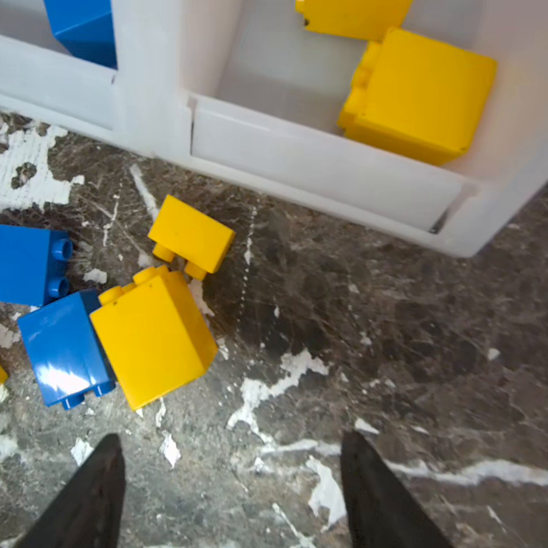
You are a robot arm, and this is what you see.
If the robot collected items in top-down order as shown in the photo, which of the small solid-blue studded plastic brick @ (x=16, y=257) or the yellow square brick @ (x=412, y=111) would be collected earlier?
the yellow square brick

If the photo were cut along a vertical line running between the yellow square brick @ (x=412, y=111) and the small solid-blue studded plastic brick @ (x=16, y=257), which piece would hold the yellow square brick @ (x=412, y=111), the left or right one?
right

A vertical line starts at the photo's centre and slides sideways. To reach a side edge without ever crossing the yellow square brick @ (x=412, y=111), which way should it slide, right or left?
left

Relative to the small solid-blue studded plastic brick @ (x=16, y=257), is the camera's pointing error a leftward one?
no

